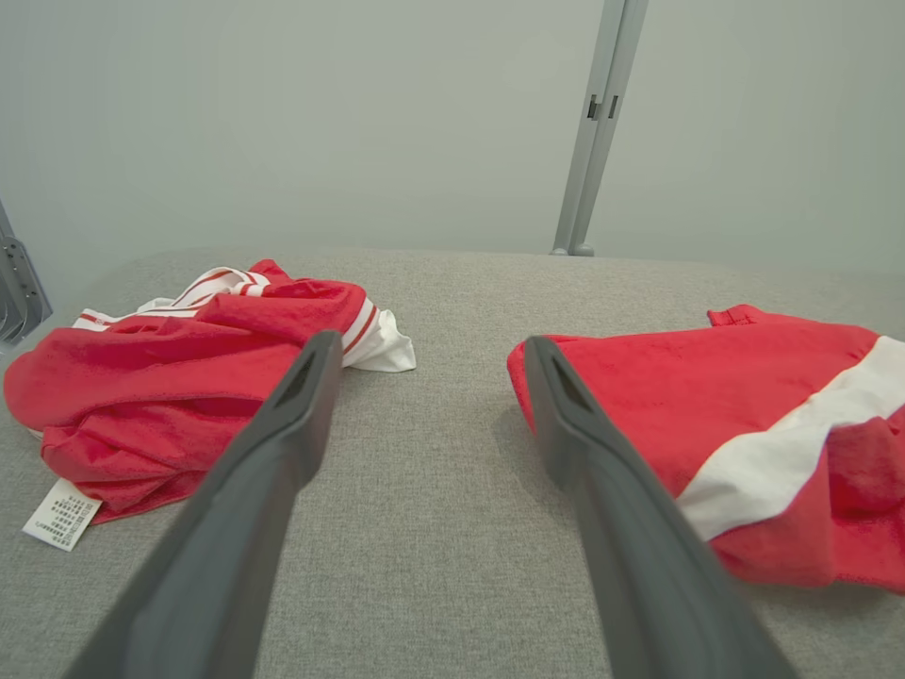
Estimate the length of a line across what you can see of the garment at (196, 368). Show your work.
Physical span ≈ 16.4 cm
Endpoints: (43, 456), (346, 283)
Span in pixels = √((346 − 43)² + (456 − 283)²) = 349 px
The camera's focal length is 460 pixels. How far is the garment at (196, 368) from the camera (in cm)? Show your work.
Depth = focal length × physical span ÷ span in pixels = 460 × 16.4 ÷ 349 = 21.6 cm
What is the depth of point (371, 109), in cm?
66.7
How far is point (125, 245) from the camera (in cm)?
76.2
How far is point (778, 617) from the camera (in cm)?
19.6
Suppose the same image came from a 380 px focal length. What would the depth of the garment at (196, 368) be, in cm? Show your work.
Depth = focal length × physical span ÷ span in pixels = 380 × 16.4 ÷ 349 = 17.9 cm
